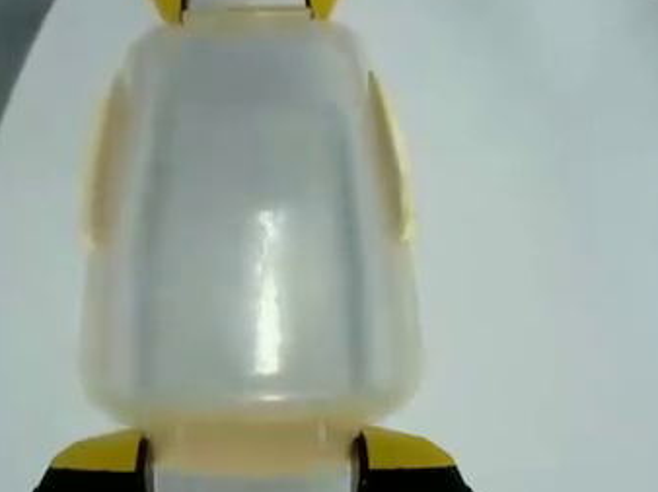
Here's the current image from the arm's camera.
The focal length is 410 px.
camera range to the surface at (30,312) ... 172 mm
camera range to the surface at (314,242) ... 195 mm
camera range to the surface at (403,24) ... 290 mm
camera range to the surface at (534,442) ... 188 mm
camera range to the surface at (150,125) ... 194 mm
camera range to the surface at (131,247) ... 179 mm
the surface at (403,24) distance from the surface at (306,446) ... 301 mm
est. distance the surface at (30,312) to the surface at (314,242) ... 153 mm
